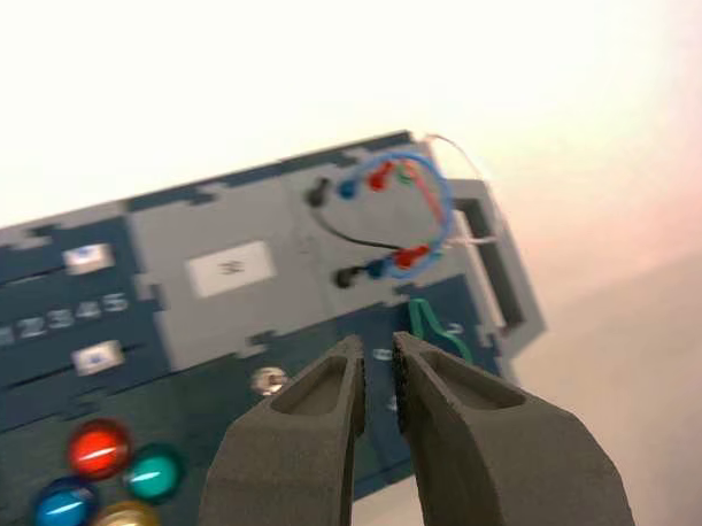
the spot at pixel (x=55, y=84)/the spot at pixel (x=260, y=270) closer to camera: the spot at pixel (x=260, y=270)
closer to viewer the spot at pixel (x=39, y=162) vs the spot at pixel (x=484, y=499): the spot at pixel (x=484, y=499)
line length the spot at pixel (x=390, y=109) to the spot at pixel (x=537, y=122): 15.3 cm
